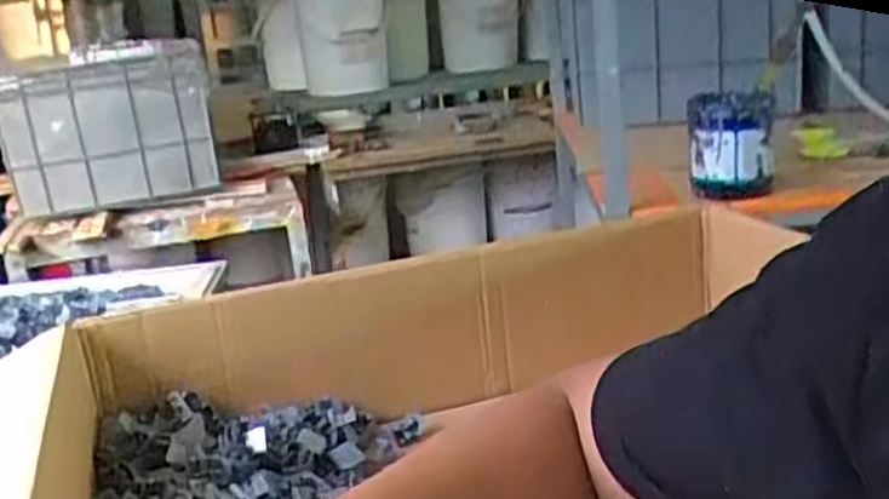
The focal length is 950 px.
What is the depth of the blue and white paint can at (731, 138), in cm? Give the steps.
Opposite edges: (731, 90), (730, 199)
Physical size ≈ 15.5 cm
Size in the image = √((731 − 730)² + (199 − 90)²) = 109 px
Distance from the camera = focal length × physical size / size in the image = 950 × 15.5 / 109 = 135.1 cm
